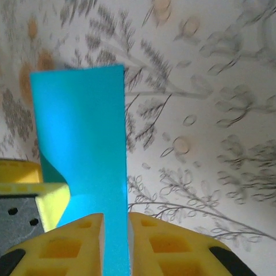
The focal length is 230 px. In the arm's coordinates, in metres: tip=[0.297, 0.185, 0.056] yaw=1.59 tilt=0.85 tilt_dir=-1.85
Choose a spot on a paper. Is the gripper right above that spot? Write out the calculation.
Paper: at (82, 126)
Where the gripper would land: (173, 190)
Error right in the image ≈ -0.067 m
Error up in the image ≈ 0.029 m
Image right, in the arm's axes = (cos(yaw), sin(yaw)) = (cos(1.59), sin(1.59)) = (-0.019, 1.000)
Image up, in the arm's axes = (-sin(yaw), cos(yaw)) = (-1.000, -0.019)
Move = error right × image right + error up × image up = -0.067 × (-0.019, 1.000) + 0.029 × (-1.000, -0.019) = (-0.028, -0.068) m
Target = tip + move = (0.297, 0.185) + (-0.028, -0.068) = (0.269, 0.117) m
Distance to move = √((-0.028)² + (-0.068)²) = 0.074 m
Lined up (within 0.02 m)? 0.074 ≥ 0.02, so no
